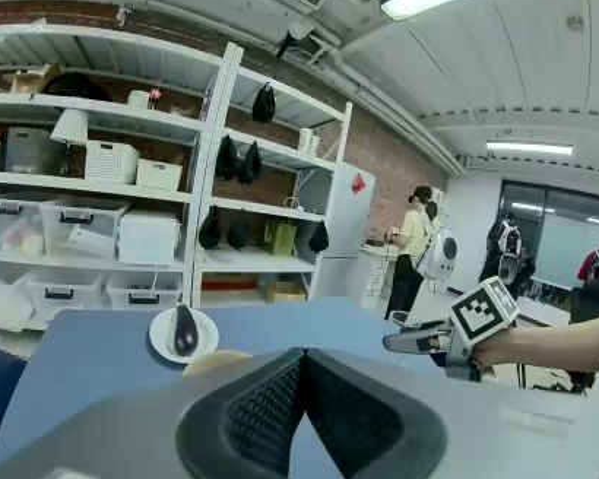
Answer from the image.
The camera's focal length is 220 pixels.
Query: Pixel [436, 104] is it farther from camera than pixel [452, 326]?
Options: Yes | No
Result: Yes
Query: What is the distance between the camera and pixel [292, 202]?
Options: 2.10 m | 3.80 m | 6.85 m | 12.37 m
Result: 2.10 m
Query: How far is pixel [409, 133] from me, looking through this camera?
Options: 2.77 m | 1.32 m
Result: 2.77 m
Query: Pixel [295, 162] is how far from the camera?
Options: 0.86 m | 0.42 m | 1.75 m
Result: 1.75 m
